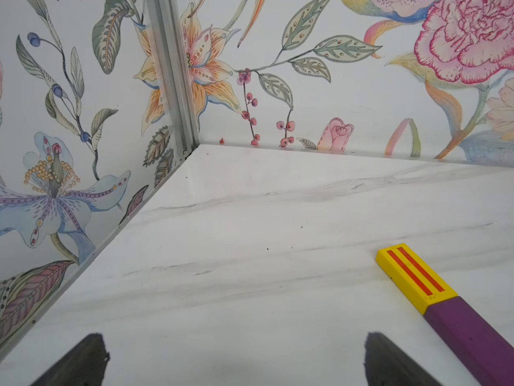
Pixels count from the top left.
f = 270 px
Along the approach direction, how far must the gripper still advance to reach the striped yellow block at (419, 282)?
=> 102 millimeters
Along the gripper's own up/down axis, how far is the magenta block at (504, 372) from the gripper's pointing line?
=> Down: 74 millimeters
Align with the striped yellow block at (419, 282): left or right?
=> Right
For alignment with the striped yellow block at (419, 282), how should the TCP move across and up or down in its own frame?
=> Right: 148 millimeters and down: 67 millimeters
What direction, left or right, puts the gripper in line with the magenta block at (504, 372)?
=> Right
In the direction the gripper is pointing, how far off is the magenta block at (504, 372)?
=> 38 millimeters
